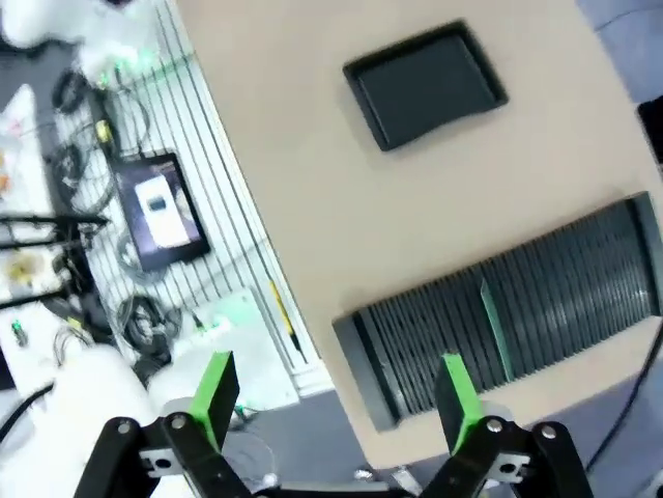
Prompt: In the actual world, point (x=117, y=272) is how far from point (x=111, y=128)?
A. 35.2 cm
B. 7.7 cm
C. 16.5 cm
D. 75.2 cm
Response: A

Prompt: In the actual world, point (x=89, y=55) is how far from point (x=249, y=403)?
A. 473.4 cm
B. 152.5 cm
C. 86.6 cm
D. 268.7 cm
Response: C

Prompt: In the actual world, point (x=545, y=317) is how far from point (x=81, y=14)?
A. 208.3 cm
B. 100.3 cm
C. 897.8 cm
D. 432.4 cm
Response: B

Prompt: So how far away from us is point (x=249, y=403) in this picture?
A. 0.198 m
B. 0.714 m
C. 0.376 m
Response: B

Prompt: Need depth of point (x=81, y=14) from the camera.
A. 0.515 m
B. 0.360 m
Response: A

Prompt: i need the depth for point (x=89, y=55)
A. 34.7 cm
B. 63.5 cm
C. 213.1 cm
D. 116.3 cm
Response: B

